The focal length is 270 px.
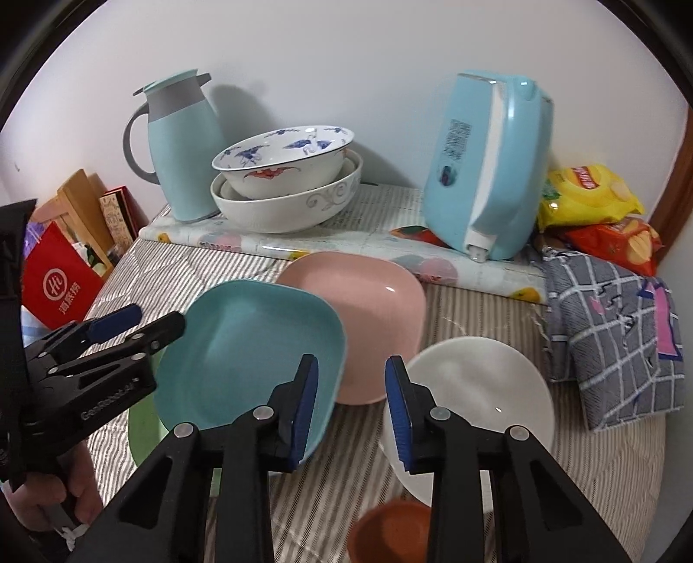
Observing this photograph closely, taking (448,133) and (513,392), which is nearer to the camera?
(513,392)

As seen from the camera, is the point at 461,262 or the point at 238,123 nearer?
the point at 461,262

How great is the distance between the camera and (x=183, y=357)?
18.0cm

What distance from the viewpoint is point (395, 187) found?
0.387m

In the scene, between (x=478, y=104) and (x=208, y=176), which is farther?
(x=208, y=176)

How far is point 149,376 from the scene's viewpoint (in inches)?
3.85

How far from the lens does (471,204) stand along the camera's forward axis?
234mm

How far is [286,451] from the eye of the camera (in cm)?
6.2

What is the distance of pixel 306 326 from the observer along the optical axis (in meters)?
0.195

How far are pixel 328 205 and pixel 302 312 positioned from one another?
0.129 m

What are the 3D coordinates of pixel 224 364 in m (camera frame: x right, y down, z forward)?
(-0.102, 0.056, 0.192)

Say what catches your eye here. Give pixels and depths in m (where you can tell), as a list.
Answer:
- small brown bowl (389, 533)
- red bag (60, 277)
- blue square plate (247, 351): 0.197 m
- folded checked cloth (619, 329)
- white bowl (476, 390): 0.182 m
- pink plate (372, 303): 0.264 m

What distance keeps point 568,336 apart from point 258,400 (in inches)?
10.64

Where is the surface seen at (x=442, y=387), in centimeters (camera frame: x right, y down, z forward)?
(6.7, 6.9, 18.2)

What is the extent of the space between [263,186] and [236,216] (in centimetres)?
4.5

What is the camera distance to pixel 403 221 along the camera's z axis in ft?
1.103

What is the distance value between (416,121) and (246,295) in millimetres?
319

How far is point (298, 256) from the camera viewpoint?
0.931 feet
